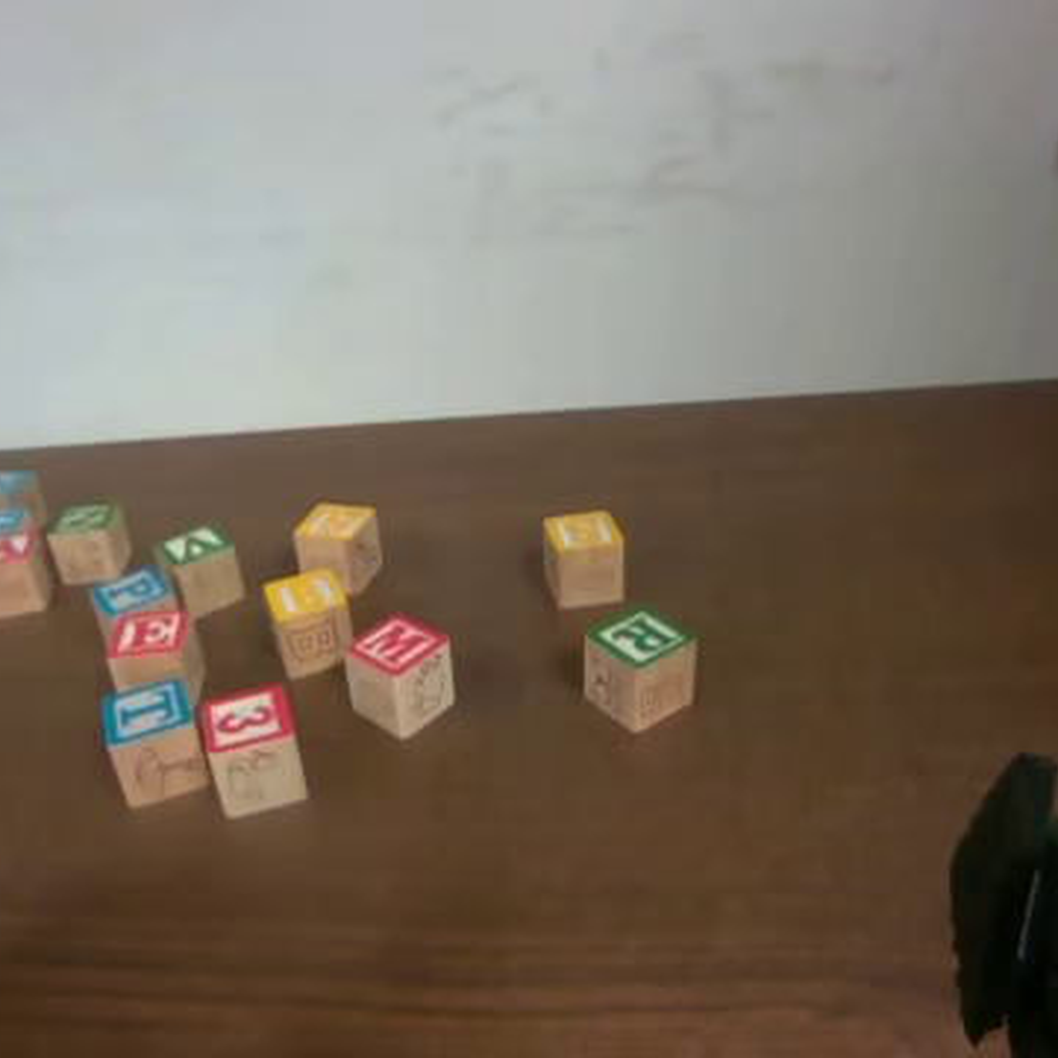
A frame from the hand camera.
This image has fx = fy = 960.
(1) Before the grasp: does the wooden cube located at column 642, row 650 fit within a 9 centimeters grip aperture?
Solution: Yes
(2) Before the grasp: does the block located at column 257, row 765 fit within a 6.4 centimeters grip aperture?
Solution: Yes
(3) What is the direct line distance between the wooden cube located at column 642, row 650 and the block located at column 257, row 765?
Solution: 14.3 centimeters
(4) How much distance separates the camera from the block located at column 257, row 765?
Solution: 33.0 centimeters
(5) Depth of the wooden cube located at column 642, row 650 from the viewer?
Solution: 34.5 centimeters
